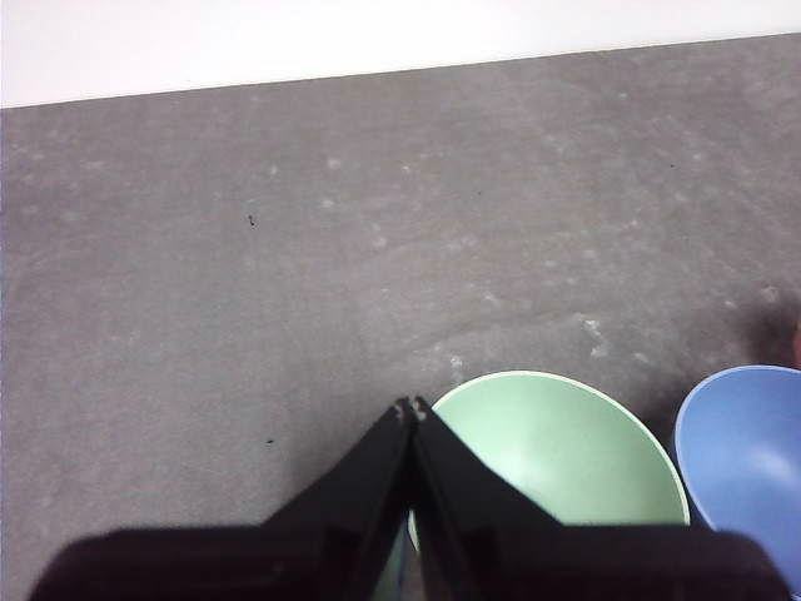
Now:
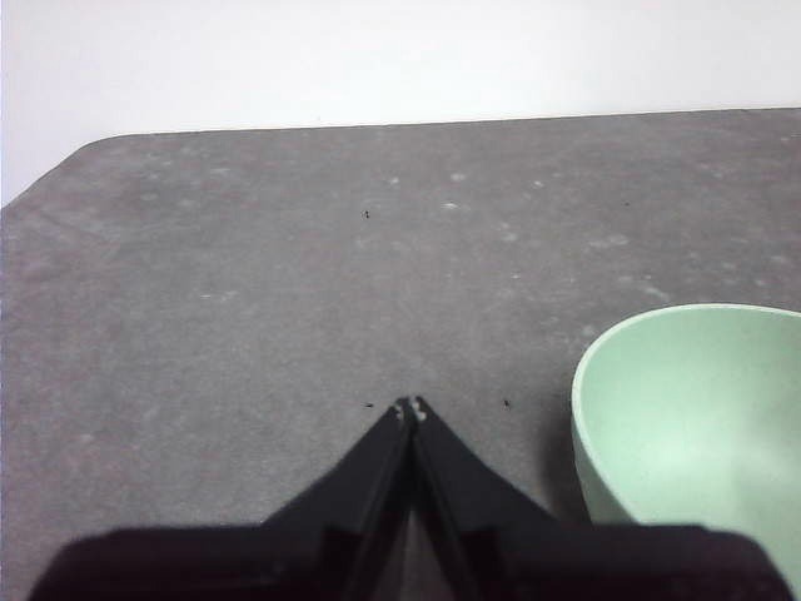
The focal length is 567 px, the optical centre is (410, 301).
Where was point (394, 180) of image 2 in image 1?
[274, 171]
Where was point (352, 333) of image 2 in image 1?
[250, 368]
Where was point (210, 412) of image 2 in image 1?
[143, 464]
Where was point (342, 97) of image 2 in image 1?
[210, 57]
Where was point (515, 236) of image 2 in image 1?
[384, 240]
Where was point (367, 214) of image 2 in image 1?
[251, 220]
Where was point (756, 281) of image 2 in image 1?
[569, 279]
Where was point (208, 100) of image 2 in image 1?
[66, 70]
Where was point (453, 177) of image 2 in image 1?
[330, 163]
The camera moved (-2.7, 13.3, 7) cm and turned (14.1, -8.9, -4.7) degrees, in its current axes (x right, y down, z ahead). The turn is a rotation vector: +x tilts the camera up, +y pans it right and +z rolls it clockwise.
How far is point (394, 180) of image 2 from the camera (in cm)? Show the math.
In image 1: (274, 171)
Lens distortion: small
With the camera's turn undone = (274, 171) rotated by (-14.1, 8.9, 4.7) degrees = (372, 308)
Disparity in y = 308 − 180 = 128 px
Pixels from centre = 308 − 301 = 7 px
Depth = (focal length × move down − pixels from centre × move ahead) ÷ disparity = (567 × 13.3 − 7 × 7) ÷ 128 = (7541.1 − 49) ÷ 128 = 7492.1 ÷ 128 = 58.5 cm
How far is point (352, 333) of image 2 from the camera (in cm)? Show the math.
In image 1: (250, 368)
Lens distortion: small
With the camera's turn undone = (250, 368) rotated by (-14.1, 8.9, 4.7) degrees = (325, 502)
Disparity in y = 502 − 333 = 169 px
Pixels from centre = 502 − 301 = 201 px
Depth = (focal length × move down − pixels from centre × move ahead) ÷ disparity = (567 × 13.3 − 201 × 7) ÷ 169 = (7541.1 − 1407) ÷ 169 = 6134.1 ÷ 169 = 36.3 cm
